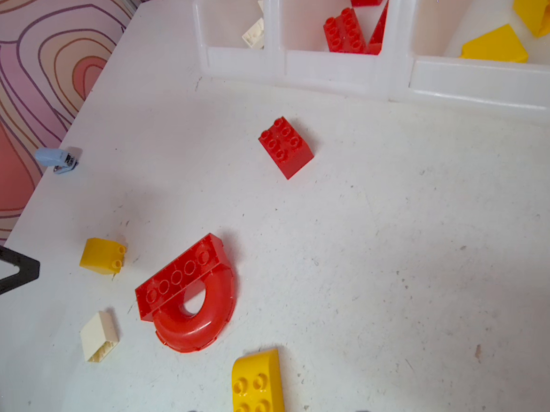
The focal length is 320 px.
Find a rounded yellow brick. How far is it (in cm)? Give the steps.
Position in the image: (261, 401)
Edge pixels: (232, 405), (283, 399)
Apparent span = sqrt((283 - 232)^2 + (405 - 399)^2) = 51 px
Physical span ≈ 3.7 cm
Depth = focal length * physical span / apparent span = 320 * 3.7 / 51 = 23.2 cm
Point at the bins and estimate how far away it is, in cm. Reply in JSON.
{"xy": [333, 66], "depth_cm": 26.8}
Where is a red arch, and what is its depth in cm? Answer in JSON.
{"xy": [191, 300], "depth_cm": 30.8}
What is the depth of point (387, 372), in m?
0.207
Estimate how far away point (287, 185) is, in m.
0.303
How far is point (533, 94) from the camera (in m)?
0.189
